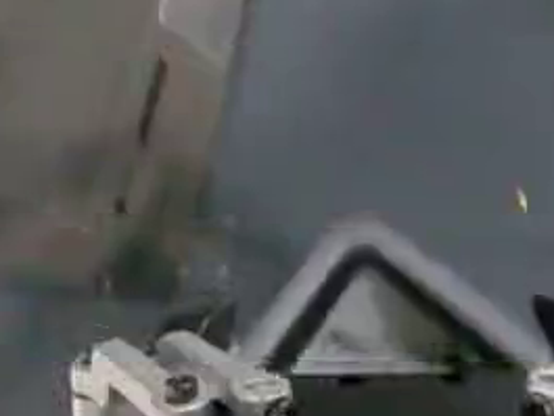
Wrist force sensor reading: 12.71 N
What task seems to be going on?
The gripper seems to be moving over a grey surface, but the exact task isn't clear from this blurry photo.
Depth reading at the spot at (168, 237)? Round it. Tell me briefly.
Close to 28 inches.
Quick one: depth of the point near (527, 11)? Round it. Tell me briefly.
Maybe 25 inches.
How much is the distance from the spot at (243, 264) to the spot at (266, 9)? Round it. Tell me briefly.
Straight line: 11 inches.
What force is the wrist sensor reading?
The wrist force sensor reads 12.71 N.
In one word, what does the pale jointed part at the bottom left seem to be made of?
Metal
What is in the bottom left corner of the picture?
It is a pale, jointed mechanical part that looks like part of the gripper.
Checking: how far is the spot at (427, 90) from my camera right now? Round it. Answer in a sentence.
Its depth is about 26 inches.
